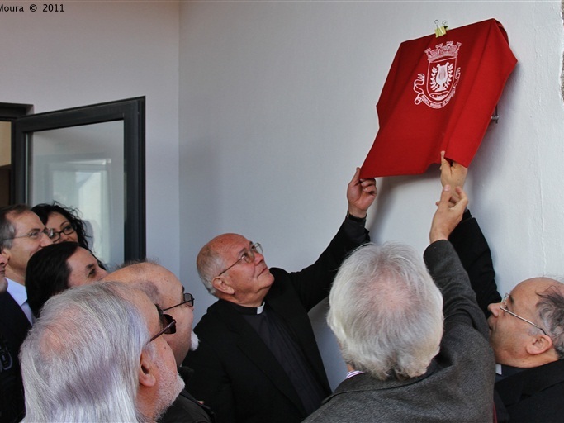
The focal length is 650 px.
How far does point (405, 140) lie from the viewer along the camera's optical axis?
2.14 metres

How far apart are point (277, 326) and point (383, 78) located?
1048 mm

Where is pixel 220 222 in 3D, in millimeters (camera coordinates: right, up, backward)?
(-363, -65, -3792)

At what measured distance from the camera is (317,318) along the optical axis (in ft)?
9.67

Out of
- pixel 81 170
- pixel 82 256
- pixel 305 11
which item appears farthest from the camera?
pixel 81 170

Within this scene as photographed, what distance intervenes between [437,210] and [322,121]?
0.98m

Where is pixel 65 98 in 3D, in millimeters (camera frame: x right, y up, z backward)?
(-1372, 715, -4102)

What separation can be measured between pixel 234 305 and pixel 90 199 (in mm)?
1642

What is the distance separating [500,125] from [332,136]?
0.91 meters

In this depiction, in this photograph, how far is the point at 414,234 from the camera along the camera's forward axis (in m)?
2.34

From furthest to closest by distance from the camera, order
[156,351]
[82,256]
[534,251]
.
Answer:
[82,256], [534,251], [156,351]

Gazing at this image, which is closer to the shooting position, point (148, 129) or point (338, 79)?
point (338, 79)

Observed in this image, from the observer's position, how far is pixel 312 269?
2.69 meters

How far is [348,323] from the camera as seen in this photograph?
145cm

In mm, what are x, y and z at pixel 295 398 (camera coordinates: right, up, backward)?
(48, -682, -2357)

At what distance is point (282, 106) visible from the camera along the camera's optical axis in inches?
124

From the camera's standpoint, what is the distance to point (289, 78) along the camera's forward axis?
10.2ft

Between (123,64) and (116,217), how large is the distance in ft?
3.81

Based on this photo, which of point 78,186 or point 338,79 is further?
point 78,186

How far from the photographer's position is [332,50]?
2783mm

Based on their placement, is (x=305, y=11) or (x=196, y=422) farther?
(x=305, y=11)

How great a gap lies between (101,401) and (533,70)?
148 cm

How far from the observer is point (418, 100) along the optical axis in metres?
2.11
